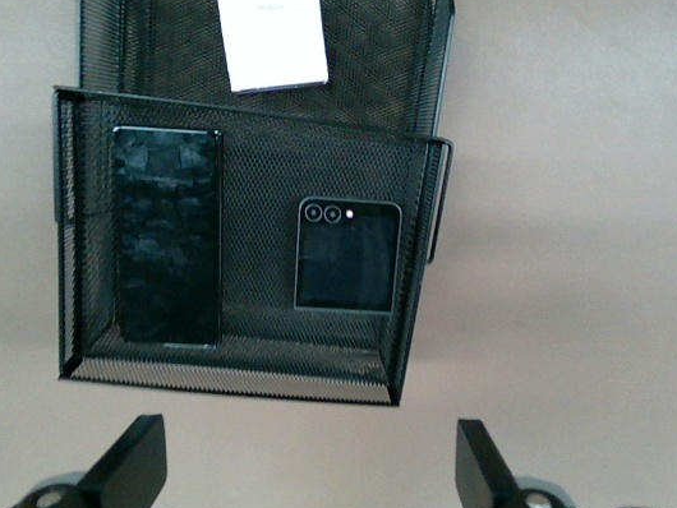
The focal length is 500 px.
Input: how far away is point x=193, y=402 from the camera in this shot
A. 52.7 centimeters
B. 88.0 centimeters
C. 146.9 centimeters
D. 245.3 centimeters
Output: A.
Input: Please report the distance between the lens and point x=302, y=56.
A. 36.7 centimeters
B. 10.8 centimeters
C. 19.9 centimeters
Output: A.
Input: Point x=300, y=111 is how far from the camera?
A. 64.4 centimeters
B. 45.9 centimeters
C. 90.3 centimeters
Output: B.
Input: Point x=9, y=167 is less than 100 centimeters from camera, true?
A. Yes
B. No
Output: A.
